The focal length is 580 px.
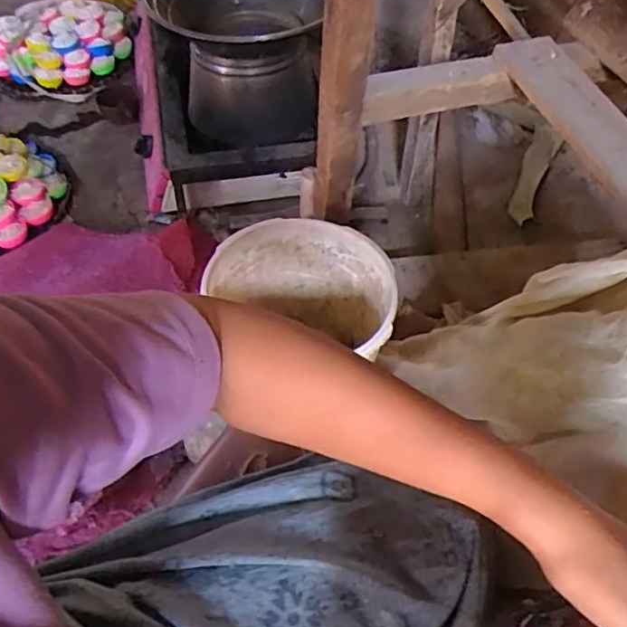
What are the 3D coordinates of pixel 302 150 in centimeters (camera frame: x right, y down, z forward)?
(-1.9, -28.1, 99.5)

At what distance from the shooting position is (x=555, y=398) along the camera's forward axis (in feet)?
1.843

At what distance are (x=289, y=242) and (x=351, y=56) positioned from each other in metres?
0.243

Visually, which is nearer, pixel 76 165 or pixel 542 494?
pixel 542 494

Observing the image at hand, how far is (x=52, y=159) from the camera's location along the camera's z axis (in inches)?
43.33

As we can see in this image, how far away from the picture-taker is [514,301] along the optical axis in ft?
2.300

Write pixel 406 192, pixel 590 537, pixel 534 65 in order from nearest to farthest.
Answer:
pixel 590 537 < pixel 534 65 < pixel 406 192

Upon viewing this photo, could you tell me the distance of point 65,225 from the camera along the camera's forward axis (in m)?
1.065

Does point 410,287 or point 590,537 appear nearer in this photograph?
point 590,537

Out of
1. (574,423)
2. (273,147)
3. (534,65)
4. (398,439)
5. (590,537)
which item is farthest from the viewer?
(273,147)

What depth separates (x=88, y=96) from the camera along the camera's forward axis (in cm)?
126.7

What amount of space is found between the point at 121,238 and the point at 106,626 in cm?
72.5

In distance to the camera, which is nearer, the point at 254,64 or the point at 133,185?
the point at 254,64

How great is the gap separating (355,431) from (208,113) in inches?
30.78

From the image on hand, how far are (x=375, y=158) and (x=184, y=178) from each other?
1.460 ft

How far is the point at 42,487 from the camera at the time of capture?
258 millimetres

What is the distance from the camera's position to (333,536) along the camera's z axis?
51.3 cm

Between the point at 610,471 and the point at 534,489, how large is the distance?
269mm

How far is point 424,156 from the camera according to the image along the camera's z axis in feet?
3.468

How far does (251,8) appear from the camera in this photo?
40.30 inches

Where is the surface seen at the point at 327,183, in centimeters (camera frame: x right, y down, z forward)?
(2.2, -19.6, 86.8)

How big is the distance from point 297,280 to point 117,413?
56.5cm

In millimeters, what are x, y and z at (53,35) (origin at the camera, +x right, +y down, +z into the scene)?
(-569, -609, 1267)
